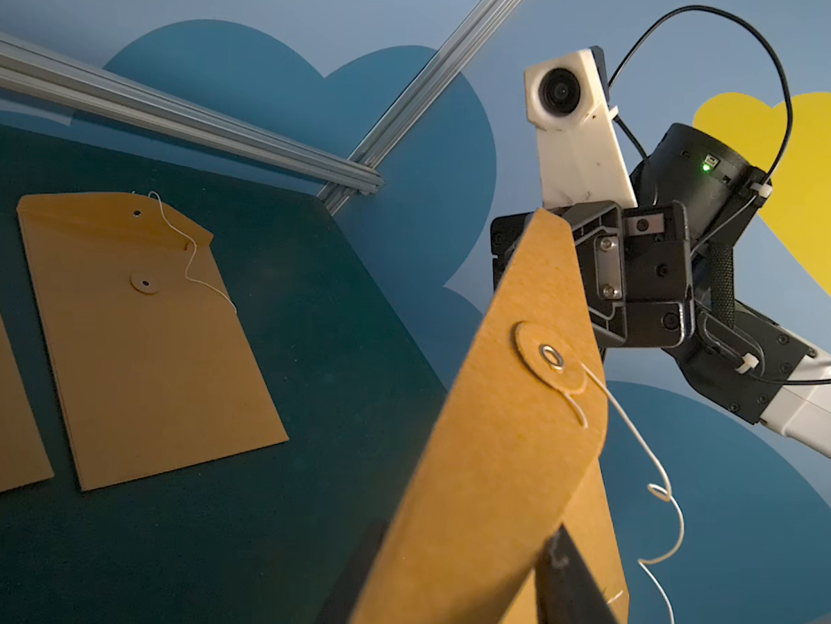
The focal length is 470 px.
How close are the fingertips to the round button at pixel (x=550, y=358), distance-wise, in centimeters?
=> 3.6 cm
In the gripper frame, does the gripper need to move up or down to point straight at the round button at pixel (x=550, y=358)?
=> up
